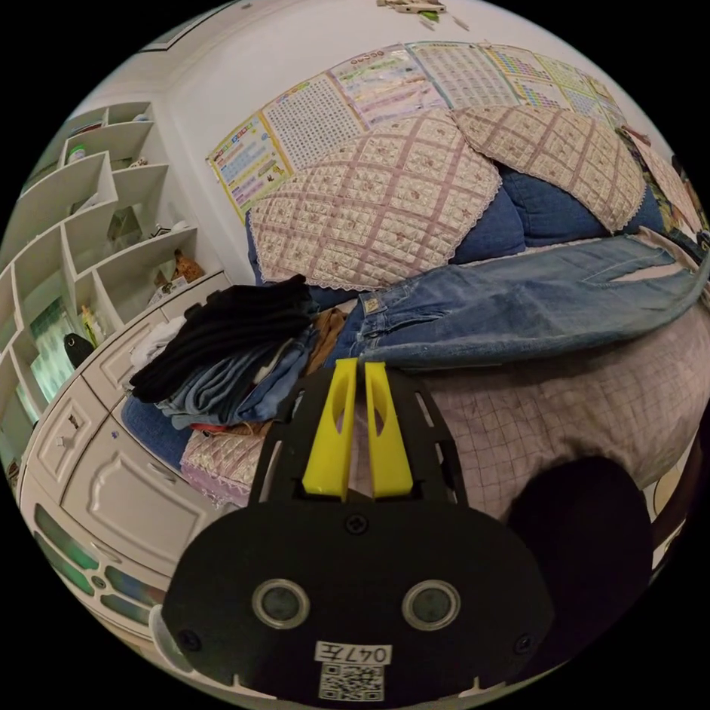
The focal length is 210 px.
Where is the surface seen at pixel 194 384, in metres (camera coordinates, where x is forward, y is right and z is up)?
(0.356, -0.327, -0.056)

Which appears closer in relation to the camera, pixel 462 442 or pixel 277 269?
pixel 462 442

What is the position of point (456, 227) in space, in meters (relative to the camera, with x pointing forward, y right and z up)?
(0.685, 0.390, 0.496)

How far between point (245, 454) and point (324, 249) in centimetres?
85.3

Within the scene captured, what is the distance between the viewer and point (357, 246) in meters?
0.830

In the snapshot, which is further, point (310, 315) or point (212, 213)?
point (212, 213)

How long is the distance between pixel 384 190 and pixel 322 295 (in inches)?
21.32

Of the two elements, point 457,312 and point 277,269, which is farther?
point 277,269

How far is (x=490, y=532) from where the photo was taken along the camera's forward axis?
3.9cm

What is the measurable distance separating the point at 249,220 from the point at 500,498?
1549 millimetres

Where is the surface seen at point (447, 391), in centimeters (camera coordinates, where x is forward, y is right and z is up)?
(34.1, 15.9, -6.2)

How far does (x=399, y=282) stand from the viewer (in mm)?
845

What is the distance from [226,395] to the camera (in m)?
0.420

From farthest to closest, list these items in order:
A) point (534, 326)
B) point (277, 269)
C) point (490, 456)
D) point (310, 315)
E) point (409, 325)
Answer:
point (277, 269)
point (310, 315)
point (409, 325)
point (534, 326)
point (490, 456)

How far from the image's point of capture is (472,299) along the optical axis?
485 mm

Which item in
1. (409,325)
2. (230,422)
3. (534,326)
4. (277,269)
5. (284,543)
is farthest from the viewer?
(277,269)

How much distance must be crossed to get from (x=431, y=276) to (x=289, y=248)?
0.693m

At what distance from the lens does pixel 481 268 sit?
655mm

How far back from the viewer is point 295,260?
95.3cm

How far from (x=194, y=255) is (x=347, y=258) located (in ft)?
5.025

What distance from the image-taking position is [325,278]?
0.908 meters

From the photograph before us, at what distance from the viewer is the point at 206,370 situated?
0.381 m

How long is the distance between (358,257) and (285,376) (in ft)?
1.921
